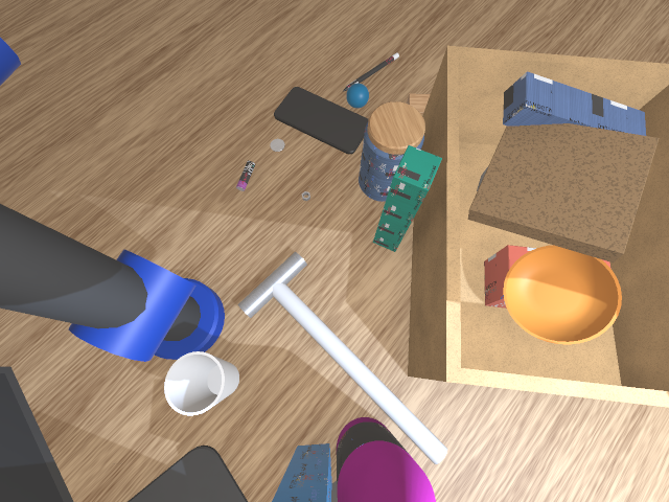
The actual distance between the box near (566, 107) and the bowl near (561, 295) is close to 0.227 m.
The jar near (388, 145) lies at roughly 0.417 m from the camera.
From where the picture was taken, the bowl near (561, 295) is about 0.403 m away.
